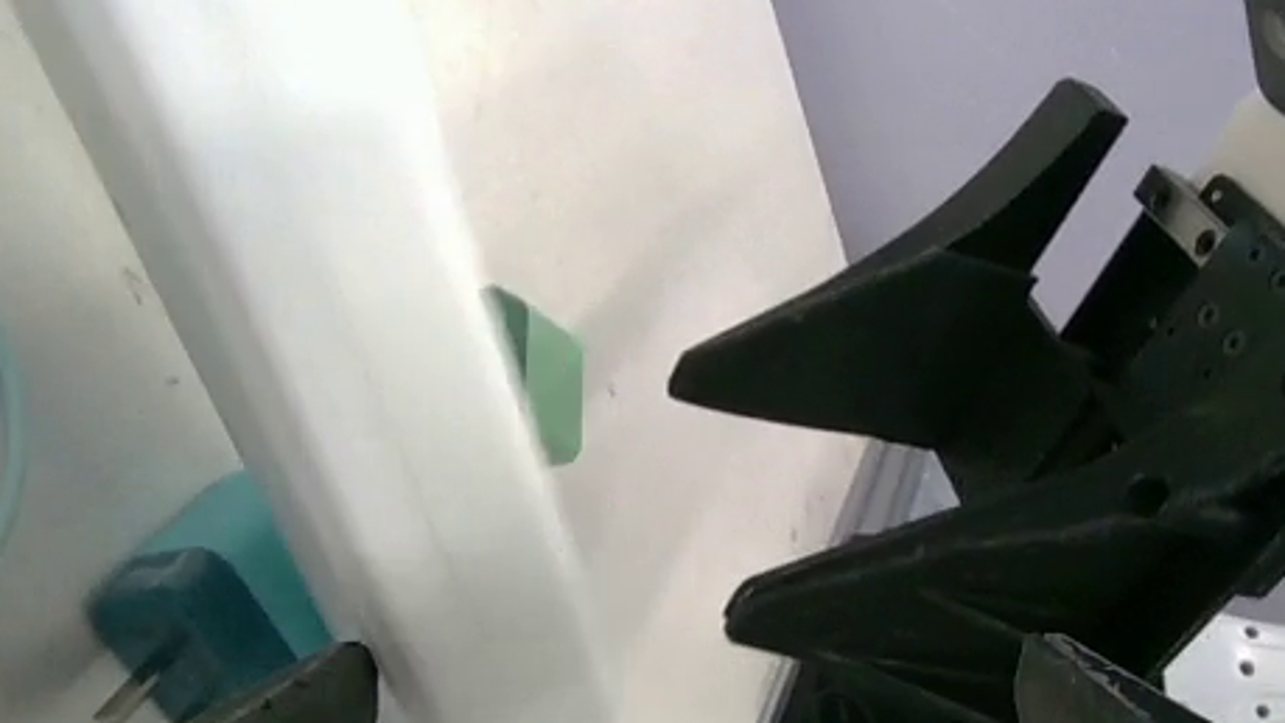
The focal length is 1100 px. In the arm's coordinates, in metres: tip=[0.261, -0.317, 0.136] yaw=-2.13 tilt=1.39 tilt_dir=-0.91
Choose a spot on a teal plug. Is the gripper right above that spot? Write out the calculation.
Teal plug: at (197, 626)
Spot straight below the gripper: (577, 663)
Error right in the image ≈ 0.001 m
Error up in the image ≈ 0.014 m
Image right, in the arm's axes = (cos(yaw), sin(yaw)) = (cos(-2.13), sin(-2.13)) = (-0.531, -0.848)
Image up, in the arm's axes = (-sin(yaw), cos(yaw)) = (0.848, -0.531)
Move = error right × image right + error up × image up = 0.001 × (-0.531, -0.848) + 0.014 × (0.848, -0.531) = (0.011, -0.008) m
Goal = tip + move = (0.261, -0.317) + (0.011, -0.008) = (0.272, -0.325) m
Distance to move = √(0.011² + (-0.008)²) = 0.014 m
Lined up (within 0.02 m)? 0.014 < 0.02, so yes
